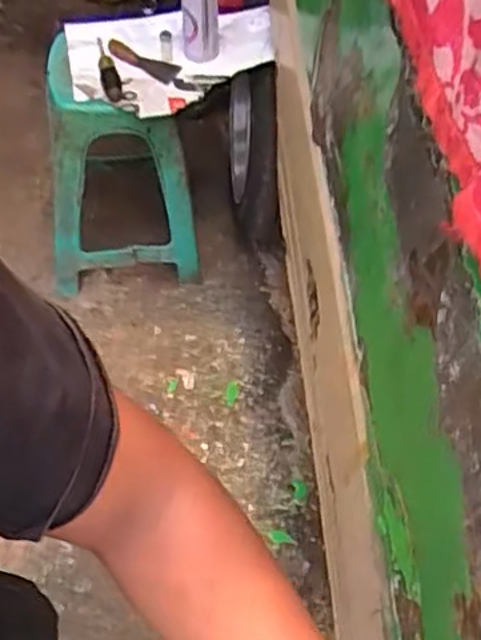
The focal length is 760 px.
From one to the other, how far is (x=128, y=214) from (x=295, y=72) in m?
0.579

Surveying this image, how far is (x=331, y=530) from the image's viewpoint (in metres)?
1.001

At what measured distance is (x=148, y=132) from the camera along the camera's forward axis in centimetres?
139.4

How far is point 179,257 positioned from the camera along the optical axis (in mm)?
1647

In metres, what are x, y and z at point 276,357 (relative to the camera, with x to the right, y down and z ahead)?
(0.073, 0.083, 1.594)

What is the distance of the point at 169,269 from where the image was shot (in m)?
1.701

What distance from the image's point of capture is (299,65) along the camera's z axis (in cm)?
144.3

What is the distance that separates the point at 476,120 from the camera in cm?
59.5

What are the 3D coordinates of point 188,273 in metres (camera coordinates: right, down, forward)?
(-0.117, -0.097, 1.674)

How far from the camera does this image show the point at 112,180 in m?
1.789

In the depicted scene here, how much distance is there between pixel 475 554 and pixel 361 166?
48.8cm

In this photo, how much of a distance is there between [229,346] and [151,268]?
272 mm

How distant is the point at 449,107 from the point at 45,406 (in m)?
0.456

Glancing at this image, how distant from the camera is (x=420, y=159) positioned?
0.695 m

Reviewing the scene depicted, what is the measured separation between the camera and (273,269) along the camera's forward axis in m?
1.724

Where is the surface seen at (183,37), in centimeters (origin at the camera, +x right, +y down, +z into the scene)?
(-10.6, -49.7, 140.6)
